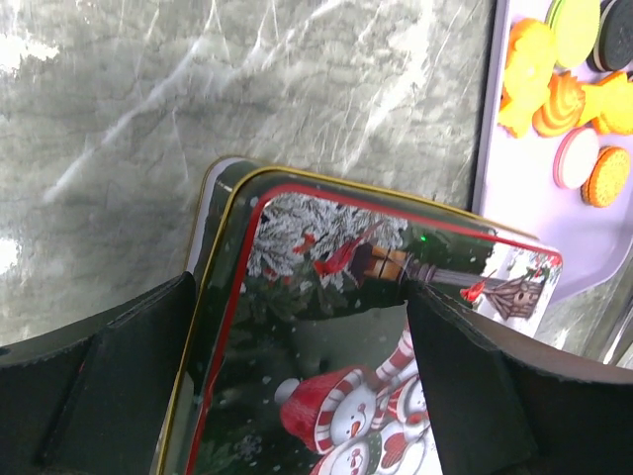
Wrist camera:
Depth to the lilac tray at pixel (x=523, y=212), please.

around 0.280 metres

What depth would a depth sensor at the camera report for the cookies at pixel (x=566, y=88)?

around 0.240 metres

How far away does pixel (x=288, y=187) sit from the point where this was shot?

around 0.120 metres

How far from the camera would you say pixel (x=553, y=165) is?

around 0.278 metres

